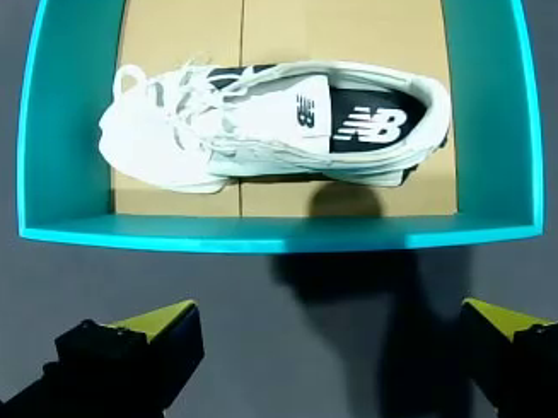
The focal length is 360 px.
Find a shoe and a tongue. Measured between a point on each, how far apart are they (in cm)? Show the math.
Shoe: at (191, 127), depth ≈ 23.8 cm
Tongue: at (285, 110), depth ≈ 24.0 cm
Offset in the image plane ≈ 6.7 cm
Depth offset = 24.0 - 23.8 = 0.2 cm
Straight-line distance = √(offset in the image plane² + depth offset²) = √(6.7² + 0.2²) = 6.7 cm
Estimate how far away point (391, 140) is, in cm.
29.7
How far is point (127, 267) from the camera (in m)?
0.329
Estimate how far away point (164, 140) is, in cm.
25.8
